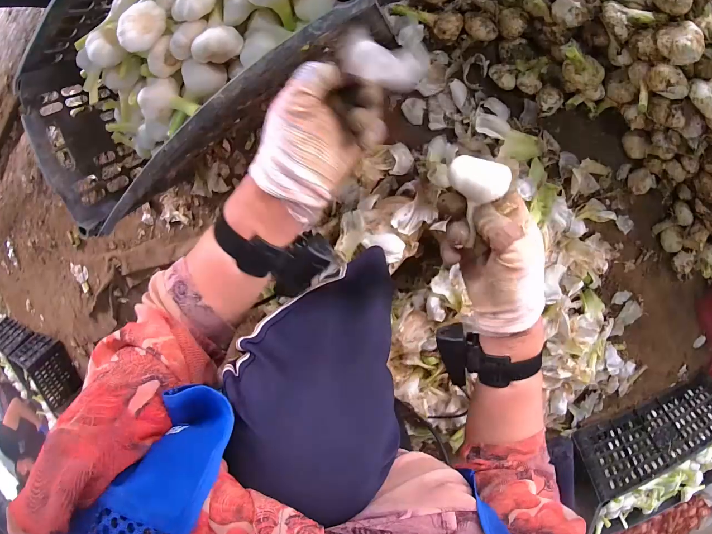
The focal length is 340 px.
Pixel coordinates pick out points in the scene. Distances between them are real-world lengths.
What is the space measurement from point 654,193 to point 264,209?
2.070 ft

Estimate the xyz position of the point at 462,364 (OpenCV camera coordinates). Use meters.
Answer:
(0.114, 0.107, 0.350)

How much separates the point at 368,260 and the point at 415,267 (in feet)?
0.513

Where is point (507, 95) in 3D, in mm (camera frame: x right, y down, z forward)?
(229, -268, 446)

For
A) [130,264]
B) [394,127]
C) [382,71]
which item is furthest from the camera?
[130,264]

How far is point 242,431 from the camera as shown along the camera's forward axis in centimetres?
18.4

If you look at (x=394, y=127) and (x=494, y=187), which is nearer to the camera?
(x=494, y=187)

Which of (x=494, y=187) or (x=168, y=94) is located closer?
(x=494, y=187)

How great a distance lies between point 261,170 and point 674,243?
671 millimetres

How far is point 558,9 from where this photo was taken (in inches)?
10.92

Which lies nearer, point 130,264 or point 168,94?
point 168,94

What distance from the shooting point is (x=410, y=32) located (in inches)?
15.75

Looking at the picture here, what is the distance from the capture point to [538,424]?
29.8 centimetres

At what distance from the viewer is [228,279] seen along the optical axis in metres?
0.294

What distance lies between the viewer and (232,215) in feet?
0.913

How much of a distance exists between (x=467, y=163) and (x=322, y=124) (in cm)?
12.5

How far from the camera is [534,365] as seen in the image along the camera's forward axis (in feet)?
0.970

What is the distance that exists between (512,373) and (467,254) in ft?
0.418

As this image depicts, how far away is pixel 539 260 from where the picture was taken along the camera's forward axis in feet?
0.906

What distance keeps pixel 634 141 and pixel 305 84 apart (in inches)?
19.60

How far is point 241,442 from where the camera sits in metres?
0.181

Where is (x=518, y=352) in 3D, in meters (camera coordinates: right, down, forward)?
(0.154, 0.083, 0.294)

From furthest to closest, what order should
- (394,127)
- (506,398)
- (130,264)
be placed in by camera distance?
(130,264) > (394,127) > (506,398)
